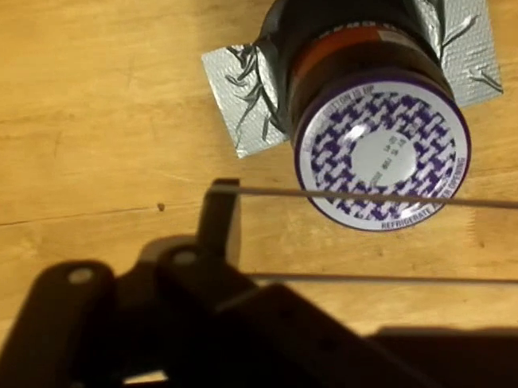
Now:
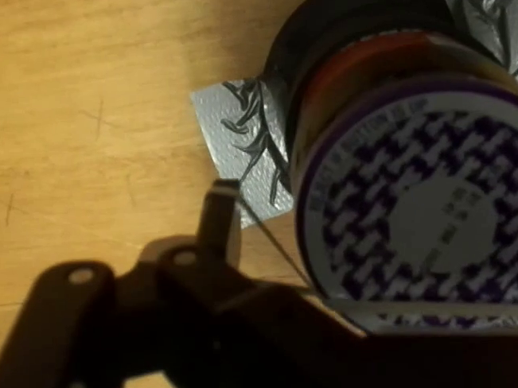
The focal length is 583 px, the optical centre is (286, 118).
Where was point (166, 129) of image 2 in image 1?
[182, 83]
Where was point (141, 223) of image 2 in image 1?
[161, 154]
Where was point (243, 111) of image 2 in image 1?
[242, 69]
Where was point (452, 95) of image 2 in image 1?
[389, 83]
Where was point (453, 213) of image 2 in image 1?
[390, 151]
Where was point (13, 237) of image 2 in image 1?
[60, 166]
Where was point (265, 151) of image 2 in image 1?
[259, 99]
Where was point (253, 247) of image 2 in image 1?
[249, 173]
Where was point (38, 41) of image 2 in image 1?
[81, 14]
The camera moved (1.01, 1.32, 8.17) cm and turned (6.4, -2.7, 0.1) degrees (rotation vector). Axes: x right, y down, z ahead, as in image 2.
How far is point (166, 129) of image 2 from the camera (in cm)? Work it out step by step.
Match in image 1: (182, 83)
Lens distortion: small
Corrected for the turn = (182, 83) rotated by (-6.4, 2.7, -0.1) degrees = (210, 148)
Disparity in x = 210 - 166 = 44 px
Pixels from centre = 210 - 286 = -76 px
Depth = (focal length × move right - pixels from centre × move ahead) / disparity = (583 × 1.01 - (-76) × 8.17) / 44 = (588.83 - (-620.92)) / 44 = 1209.75 / 44 = 27.5 cm
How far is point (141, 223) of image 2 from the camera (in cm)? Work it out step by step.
Match in image 1: (161, 154)
Lens distortion: small
Corrected for the turn = (161, 154) rotated by (-6.4, 2.7, -0.1) degrees = (188, 220)
Disparity in x = 188 - 141 = 47 px
Pixels from centre = 188 - 286 = -98 px
Depth = (focal length × move right - pixels from centre × move ahead) / disparity = (583 × 1.01 - (-98) × 8.17) / 47 = (588.83 - (-800.66)) / 47 = 1389.49 / 47 = 29.6 cm
